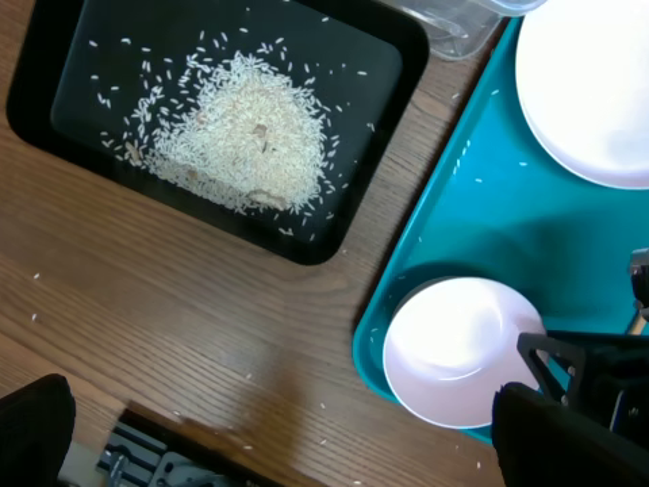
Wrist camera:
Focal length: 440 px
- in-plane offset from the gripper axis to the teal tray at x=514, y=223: right by 18.1 centimetres / down by 6.5 centimetres
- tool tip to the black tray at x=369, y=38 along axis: 29.0 centimetres
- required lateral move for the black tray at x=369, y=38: right
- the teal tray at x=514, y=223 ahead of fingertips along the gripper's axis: 24.8 centimetres
